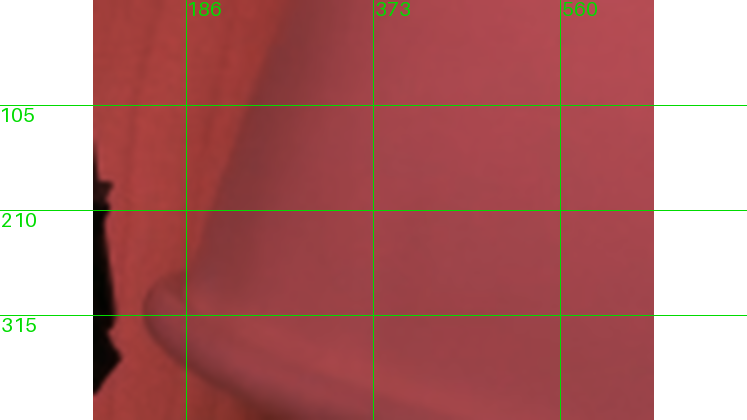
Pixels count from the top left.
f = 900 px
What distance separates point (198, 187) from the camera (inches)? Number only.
6.8
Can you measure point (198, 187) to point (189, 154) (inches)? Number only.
0.3
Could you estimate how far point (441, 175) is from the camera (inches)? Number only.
2.1
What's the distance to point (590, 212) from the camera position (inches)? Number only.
2.0
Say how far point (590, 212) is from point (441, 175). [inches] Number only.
0.3
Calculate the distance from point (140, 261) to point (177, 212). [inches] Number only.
0.4
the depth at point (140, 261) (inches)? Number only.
6.6
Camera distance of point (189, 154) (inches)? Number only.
6.9
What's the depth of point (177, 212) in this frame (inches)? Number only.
6.7
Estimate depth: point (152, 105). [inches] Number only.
6.9
